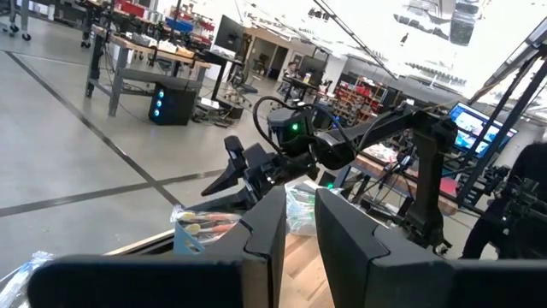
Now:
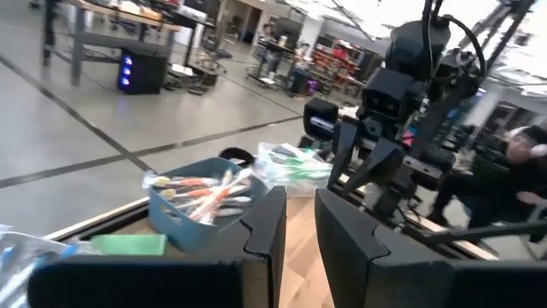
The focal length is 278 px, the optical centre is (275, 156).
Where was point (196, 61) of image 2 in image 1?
[223, 95]
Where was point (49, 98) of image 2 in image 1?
[88, 127]
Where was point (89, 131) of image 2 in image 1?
[120, 158]
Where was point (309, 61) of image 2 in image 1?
[333, 97]
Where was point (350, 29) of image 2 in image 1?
[374, 67]
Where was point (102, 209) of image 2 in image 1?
[125, 235]
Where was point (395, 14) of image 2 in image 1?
[419, 53]
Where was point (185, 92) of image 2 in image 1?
[211, 125]
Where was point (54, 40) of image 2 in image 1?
[98, 75]
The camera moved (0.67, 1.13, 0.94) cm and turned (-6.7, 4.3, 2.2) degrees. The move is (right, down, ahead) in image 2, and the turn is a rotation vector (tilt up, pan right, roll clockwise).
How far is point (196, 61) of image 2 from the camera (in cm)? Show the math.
In image 1: (223, 95)
Lens distortion: small
With the camera's turn undone = (223, 95) rotated by (6.7, -4.3, -2.2) degrees = (196, 61)
Disparity in x = 196 - 196 = 0 px, too small to triangulate
Depth by eye ≈ 546.4 cm
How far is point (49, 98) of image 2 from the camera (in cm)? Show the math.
In image 1: (88, 127)
Lens distortion: small
With the camera's turn undone = (88, 127) rotated by (6.7, -4.3, -2.2) degrees = (50, 99)
Disparity in x = 50 - 49 = 1 px, too small to triangulate
Depth by eye ≈ 269.6 cm
